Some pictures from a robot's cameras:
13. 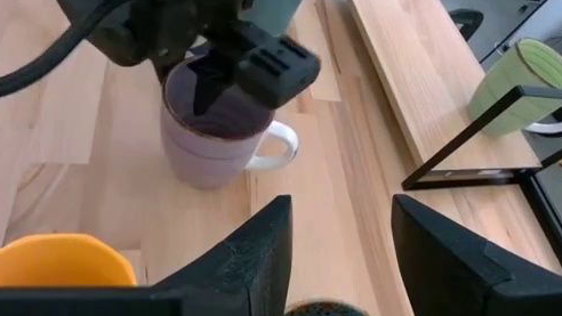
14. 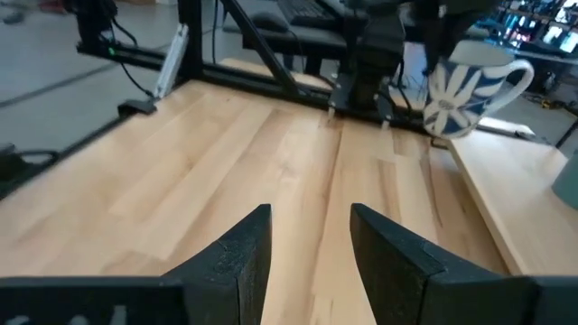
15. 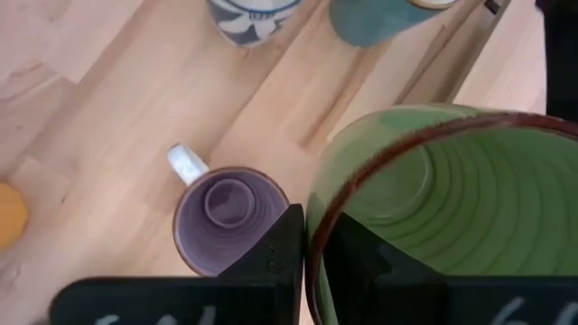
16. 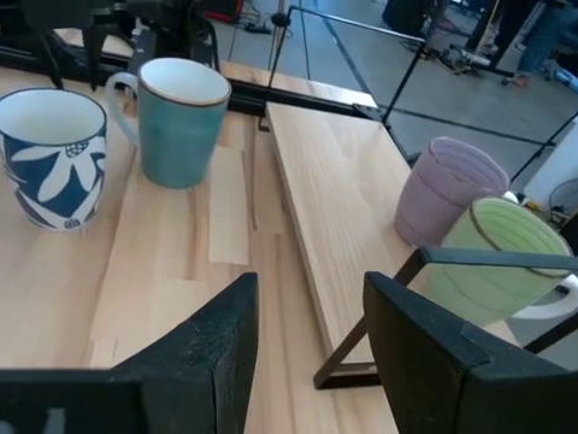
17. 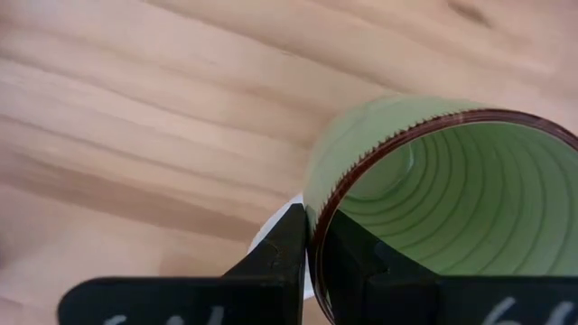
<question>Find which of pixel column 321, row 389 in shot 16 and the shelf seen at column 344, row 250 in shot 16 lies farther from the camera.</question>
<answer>shelf seen at column 344, row 250 in shot 16</answer>
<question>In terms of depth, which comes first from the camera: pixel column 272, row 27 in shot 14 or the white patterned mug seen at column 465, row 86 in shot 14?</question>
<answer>white patterned mug seen at column 465, row 86 in shot 14</answer>
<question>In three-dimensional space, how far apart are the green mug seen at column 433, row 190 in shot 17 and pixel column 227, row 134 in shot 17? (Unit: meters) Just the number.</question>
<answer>0.123</answer>
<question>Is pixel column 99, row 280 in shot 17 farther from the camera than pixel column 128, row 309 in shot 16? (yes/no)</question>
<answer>no</answer>
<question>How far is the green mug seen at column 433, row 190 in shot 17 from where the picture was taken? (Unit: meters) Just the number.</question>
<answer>0.144</answer>
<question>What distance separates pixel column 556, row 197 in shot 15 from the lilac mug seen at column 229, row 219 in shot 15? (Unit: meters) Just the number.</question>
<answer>0.260</answer>
